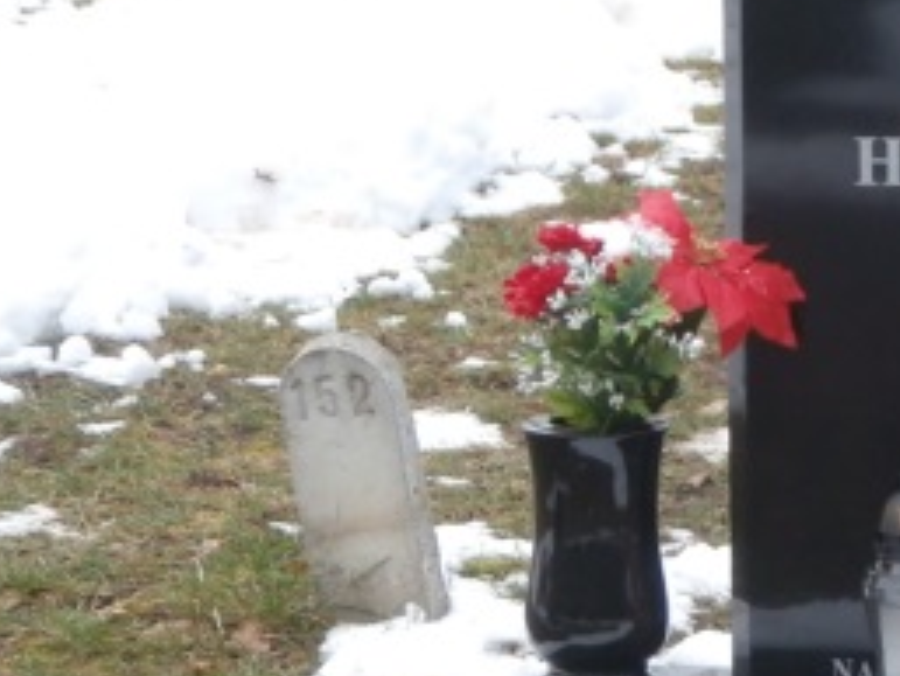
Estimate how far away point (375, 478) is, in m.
5.64
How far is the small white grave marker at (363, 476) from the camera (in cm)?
568.0
